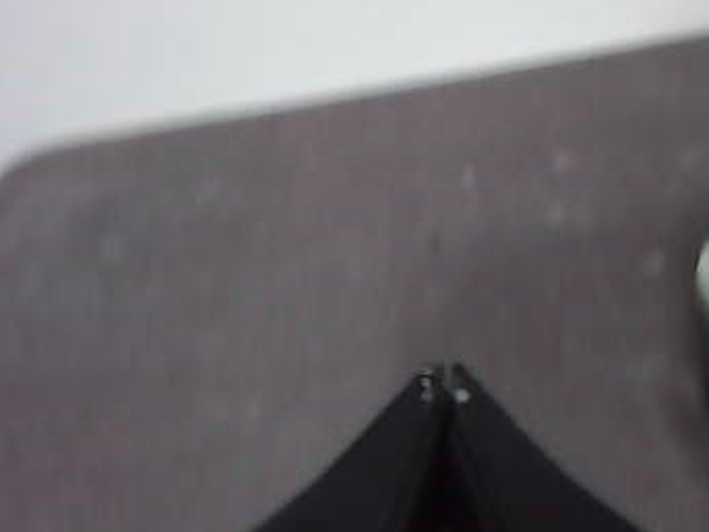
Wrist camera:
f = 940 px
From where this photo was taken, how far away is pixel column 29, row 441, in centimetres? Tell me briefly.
Pixel column 29, row 441 sits about 47.2 centimetres away.
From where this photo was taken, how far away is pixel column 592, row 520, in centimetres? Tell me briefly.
Pixel column 592, row 520 sits about 8.8 centimetres away.
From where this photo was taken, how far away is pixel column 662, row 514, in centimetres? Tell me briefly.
Pixel column 662, row 514 sits about 35.3 centimetres away.
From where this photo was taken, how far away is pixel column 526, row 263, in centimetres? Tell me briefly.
Pixel column 526, row 263 sits about 51.4 centimetres away.
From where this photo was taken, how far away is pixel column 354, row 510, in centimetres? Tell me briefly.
Pixel column 354, row 510 sits about 9.1 centimetres away.
